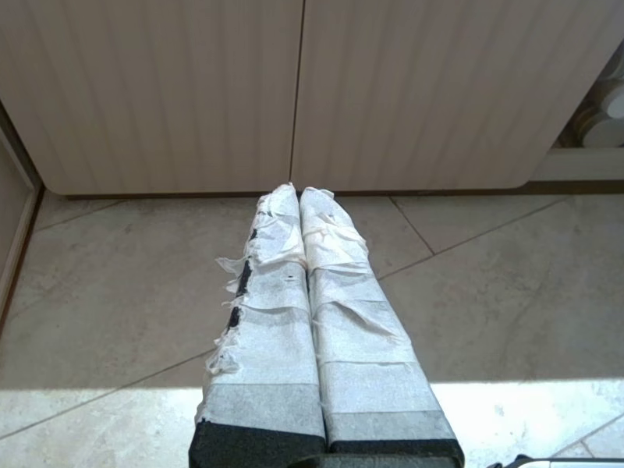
depth to point (69,188) = 34.0 inches
distance from camera to point (122,196) = 37.5 inches
point (18,88) camera depth = 26.7 inches
distance from camera to point (345,41) = 26.6 inches
depth reading for point (74,363) = 29.5 inches
estimated depth of point (520,366) = 32.5 inches
point (596,361) depth from viewpoint = 33.1 inches
estimated 3D distance, point (69,188) to point (18,88) = 8.8 inches
